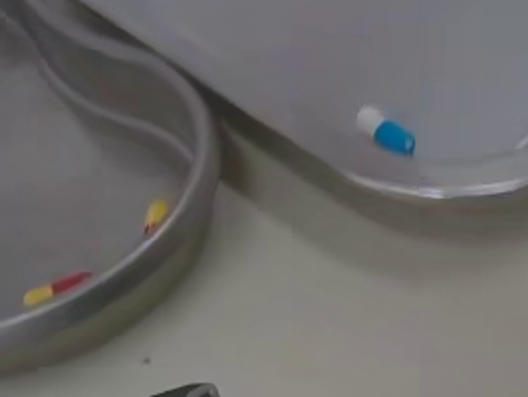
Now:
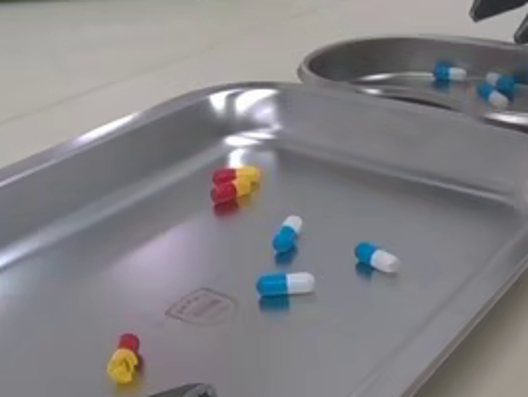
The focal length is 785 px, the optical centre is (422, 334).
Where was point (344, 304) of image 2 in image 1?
out of view
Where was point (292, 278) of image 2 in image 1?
out of view
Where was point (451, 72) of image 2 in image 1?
out of view
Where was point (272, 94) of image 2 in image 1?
out of view
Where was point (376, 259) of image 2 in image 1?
out of view
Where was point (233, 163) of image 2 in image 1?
out of view
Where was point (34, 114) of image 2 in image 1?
out of view
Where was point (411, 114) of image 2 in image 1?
out of view
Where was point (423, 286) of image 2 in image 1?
out of view
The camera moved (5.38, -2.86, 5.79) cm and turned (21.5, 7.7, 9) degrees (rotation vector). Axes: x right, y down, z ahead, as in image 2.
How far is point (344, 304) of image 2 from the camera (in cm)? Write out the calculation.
Same point in image 1: out of view, so can't triangulate
Depth by eye ≈ 27.4 cm
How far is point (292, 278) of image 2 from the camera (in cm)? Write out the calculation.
Same point in image 1: out of view, so can't triangulate
Depth by eye ≈ 27.7 cm
